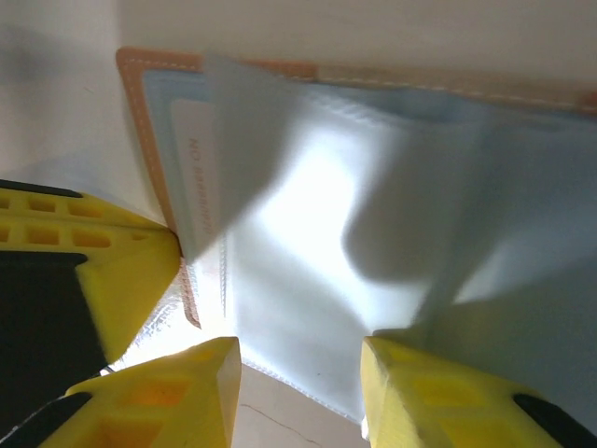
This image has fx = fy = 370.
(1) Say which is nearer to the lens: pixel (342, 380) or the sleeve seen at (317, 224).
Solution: sleeve seen at (317, 224)
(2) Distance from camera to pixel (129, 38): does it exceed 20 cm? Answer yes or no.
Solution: no
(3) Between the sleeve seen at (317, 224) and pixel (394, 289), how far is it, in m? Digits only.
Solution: 0.024
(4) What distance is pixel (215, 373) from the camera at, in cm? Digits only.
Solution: 7.1
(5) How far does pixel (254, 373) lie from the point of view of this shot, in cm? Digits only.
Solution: 14.7
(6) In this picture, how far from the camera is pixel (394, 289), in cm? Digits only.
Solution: 8.6
